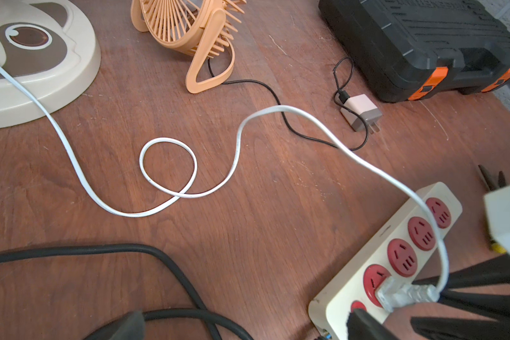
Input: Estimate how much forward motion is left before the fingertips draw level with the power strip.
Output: 10.9 centimetres forward.
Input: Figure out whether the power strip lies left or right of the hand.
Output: The power strip? right.
